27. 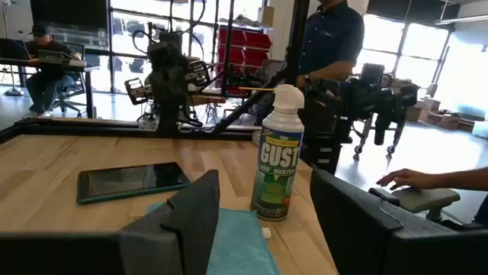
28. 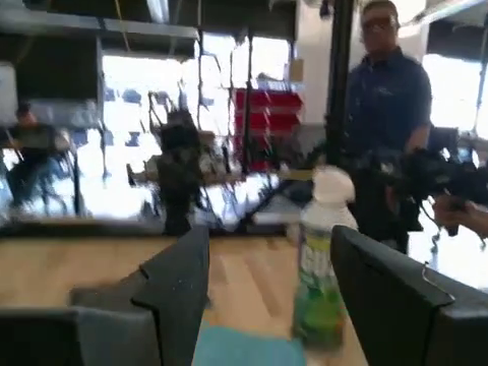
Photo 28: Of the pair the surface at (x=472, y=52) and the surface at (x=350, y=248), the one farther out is the surface at (x=472, y=52).
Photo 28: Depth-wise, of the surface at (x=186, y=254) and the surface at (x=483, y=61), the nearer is the surface at (x=186, y=254).
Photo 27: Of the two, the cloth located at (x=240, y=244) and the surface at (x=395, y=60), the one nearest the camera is the cloth located at (x=240, y=244).
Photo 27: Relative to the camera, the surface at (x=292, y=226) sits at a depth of 40.4 cm.
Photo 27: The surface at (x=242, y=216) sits 38.7 cm from the camera.
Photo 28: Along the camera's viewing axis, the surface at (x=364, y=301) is 8.2 cm out.
